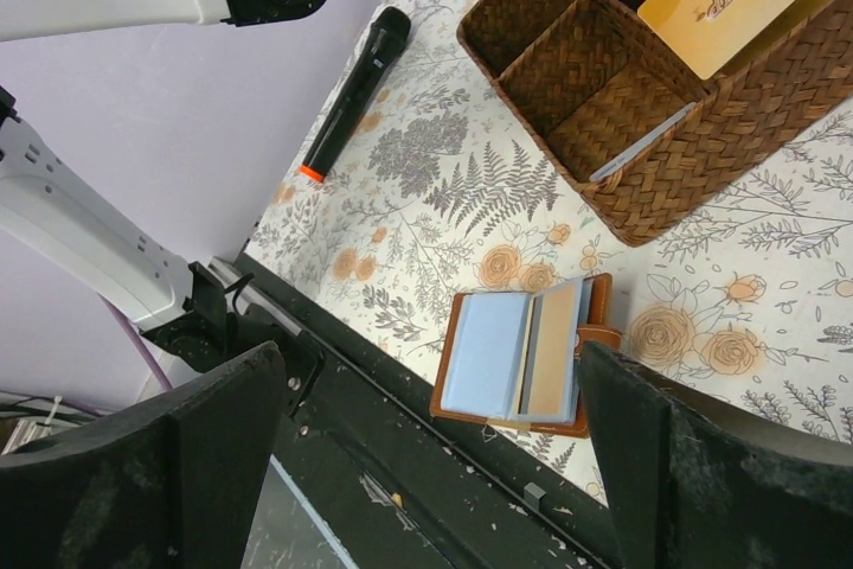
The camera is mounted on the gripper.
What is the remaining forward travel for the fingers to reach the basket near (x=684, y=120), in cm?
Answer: That'd be 16.6 cm.
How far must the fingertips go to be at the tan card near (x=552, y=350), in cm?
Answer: I estimate 20.3 cm.
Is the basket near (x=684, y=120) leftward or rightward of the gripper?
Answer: Going by the photo, right.
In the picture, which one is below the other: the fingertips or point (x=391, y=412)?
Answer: In the picture, point (x=391, y=412) is below the fingertips.
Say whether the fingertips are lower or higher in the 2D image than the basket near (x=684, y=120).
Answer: In the 2D image, the fingertips appear lower than the basket near (x=684, y=120).
